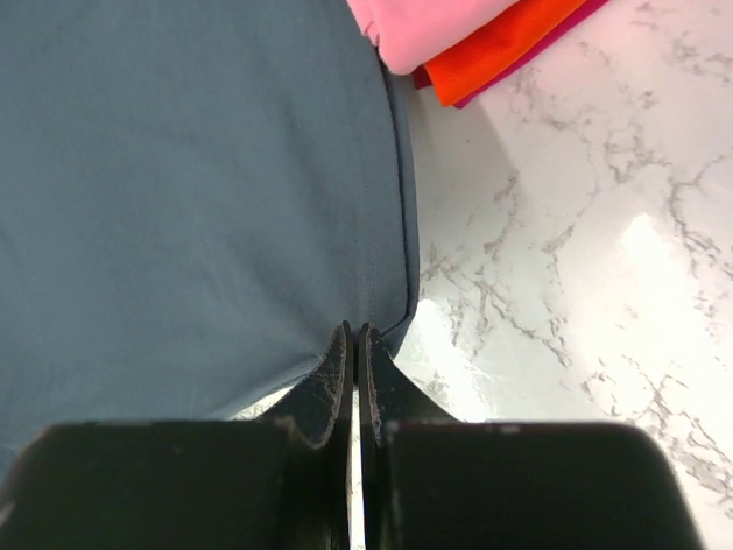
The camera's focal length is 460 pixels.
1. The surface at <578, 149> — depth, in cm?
19.6 cm
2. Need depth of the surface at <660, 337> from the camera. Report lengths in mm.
194 mm
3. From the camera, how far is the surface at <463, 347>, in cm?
23.3 cm
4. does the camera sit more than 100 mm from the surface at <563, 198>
Yes
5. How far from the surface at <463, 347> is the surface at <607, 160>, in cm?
10.9 cm
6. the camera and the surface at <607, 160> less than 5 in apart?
No
